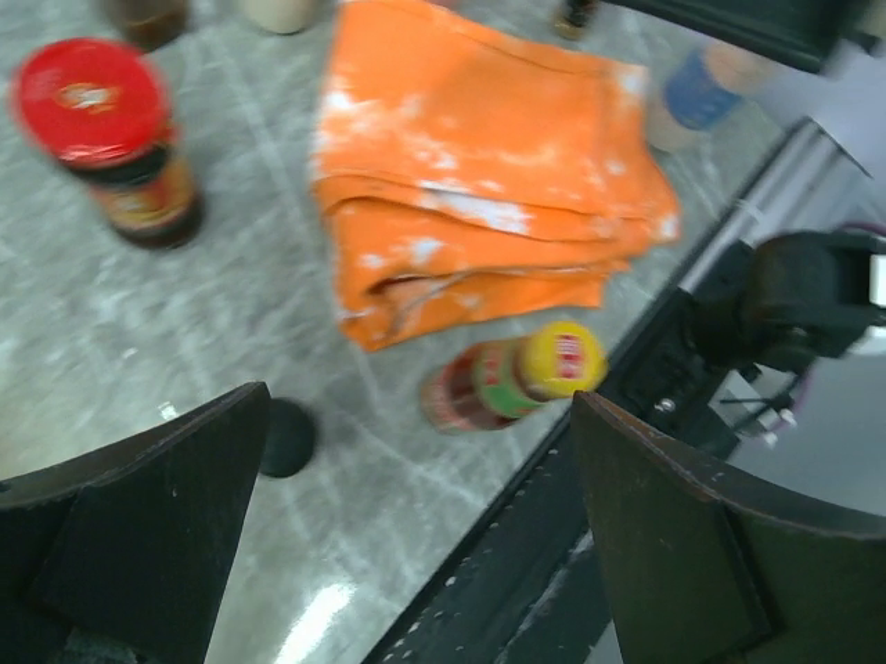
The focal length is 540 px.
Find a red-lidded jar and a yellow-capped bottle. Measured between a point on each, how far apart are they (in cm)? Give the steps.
Red-lidded jar: pixel (90, 100), depth ~ 25.5 cm
Yellow-capped bottle: pixel (500, 381), depth ~ 26.1 cm
Difference across the image ~ 23.7 cm
Depth difference = 26.1 - 25.5 = 0.6 cm
Distance = sqrt(difference across the image**2 + depth difference**2) = sqrt(23.7**2 + 0.6**2) = 23.7 cm
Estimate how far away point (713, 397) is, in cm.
45.7
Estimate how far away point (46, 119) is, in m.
0.248
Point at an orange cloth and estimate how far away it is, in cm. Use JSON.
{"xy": [487, 179], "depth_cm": 41.2}
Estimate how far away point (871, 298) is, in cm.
32.5
